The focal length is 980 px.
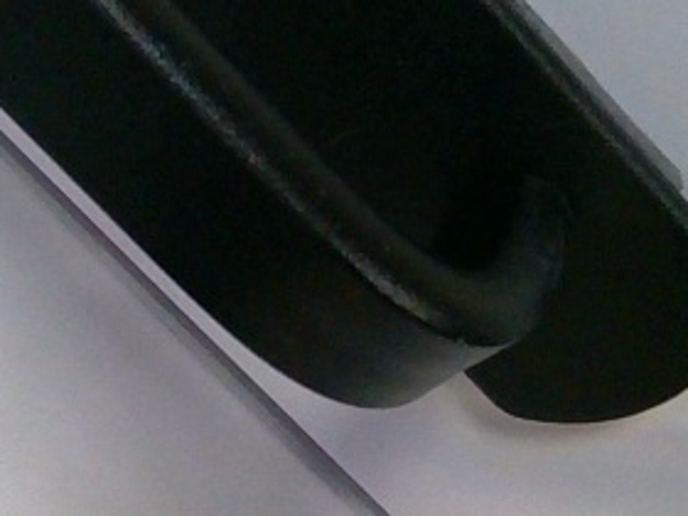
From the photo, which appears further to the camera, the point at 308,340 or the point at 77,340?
the point at 77,340

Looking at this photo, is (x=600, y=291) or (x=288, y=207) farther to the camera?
(x=600, y=291)

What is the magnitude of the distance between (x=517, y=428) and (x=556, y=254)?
0.034 m

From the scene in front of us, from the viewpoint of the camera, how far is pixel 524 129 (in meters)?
0.077

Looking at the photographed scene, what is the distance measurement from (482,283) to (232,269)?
0.66 inches

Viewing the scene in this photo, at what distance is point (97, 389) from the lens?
0.407ft

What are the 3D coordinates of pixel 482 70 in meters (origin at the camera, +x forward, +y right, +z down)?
(0.075, 0.010, -0.014)

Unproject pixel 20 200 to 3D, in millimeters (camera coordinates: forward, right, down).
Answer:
(111, -37, -7)

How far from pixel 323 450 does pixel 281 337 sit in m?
0.056

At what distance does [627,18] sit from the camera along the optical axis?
0.079m

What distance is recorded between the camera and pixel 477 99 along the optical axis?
7.6 centimetres

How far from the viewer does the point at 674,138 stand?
8.3cm

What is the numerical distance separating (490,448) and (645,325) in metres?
0.028

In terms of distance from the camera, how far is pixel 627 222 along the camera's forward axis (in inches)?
3.16

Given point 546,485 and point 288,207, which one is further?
point 546,485

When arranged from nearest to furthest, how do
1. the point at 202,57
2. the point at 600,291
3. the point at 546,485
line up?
1. the point at 202,57
2. the point at 600,291
3. the point at 546,485

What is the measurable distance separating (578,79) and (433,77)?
11mm

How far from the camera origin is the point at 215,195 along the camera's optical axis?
0.201ft

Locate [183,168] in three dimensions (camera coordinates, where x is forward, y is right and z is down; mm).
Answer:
(61, -10, -6)

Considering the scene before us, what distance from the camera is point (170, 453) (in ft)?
0.414

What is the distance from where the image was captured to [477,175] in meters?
0.079

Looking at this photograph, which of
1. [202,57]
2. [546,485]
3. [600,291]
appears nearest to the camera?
[202,57]
